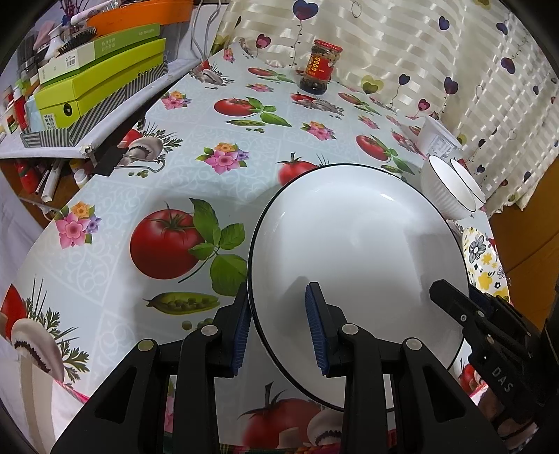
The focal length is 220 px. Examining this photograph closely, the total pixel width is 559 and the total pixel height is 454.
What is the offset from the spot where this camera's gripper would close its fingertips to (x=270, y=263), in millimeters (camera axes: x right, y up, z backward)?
(-4, 17, -4)

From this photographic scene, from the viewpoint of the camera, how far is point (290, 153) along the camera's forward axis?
260 millimetres

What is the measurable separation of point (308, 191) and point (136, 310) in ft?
0.526

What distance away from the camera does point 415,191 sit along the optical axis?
162 millimetres

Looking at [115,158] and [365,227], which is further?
[115,158]

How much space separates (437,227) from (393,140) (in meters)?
0.324

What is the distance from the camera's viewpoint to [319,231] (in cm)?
15.9

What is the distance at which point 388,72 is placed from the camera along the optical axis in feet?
1.435

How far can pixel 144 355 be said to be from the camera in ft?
0.189

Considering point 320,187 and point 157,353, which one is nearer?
point 157,353

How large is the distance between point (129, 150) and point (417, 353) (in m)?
0.314

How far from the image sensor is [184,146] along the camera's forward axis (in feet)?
0.742

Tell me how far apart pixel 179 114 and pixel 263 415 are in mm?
367

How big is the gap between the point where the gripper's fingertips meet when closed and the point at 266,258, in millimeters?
21

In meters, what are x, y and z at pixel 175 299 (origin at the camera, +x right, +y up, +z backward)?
(-0.077, -0.048, -0.144)

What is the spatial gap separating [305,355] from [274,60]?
2.240ft

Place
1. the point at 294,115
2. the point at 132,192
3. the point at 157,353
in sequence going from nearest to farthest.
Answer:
the point at 157,353 < the point at 132,192 < the point at 294,115

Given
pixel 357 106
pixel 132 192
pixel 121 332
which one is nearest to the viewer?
pixel 121 332

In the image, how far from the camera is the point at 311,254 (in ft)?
0.495

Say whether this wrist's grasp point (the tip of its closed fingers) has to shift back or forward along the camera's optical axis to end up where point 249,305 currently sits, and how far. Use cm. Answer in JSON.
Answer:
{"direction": "back", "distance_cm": 3.0}

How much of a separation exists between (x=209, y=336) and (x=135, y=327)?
9.9 cm

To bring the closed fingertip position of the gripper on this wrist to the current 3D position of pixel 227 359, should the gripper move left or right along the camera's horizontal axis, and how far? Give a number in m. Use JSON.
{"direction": "left", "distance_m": 0.018}

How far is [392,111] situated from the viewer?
0.539 metres

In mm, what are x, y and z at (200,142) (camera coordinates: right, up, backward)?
(-95, 114, -236)

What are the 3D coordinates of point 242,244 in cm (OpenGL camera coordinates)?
(-3.0, -0.8, -18.1)

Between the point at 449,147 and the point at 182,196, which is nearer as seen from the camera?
the point at 182,196

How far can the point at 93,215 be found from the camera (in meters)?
0.153
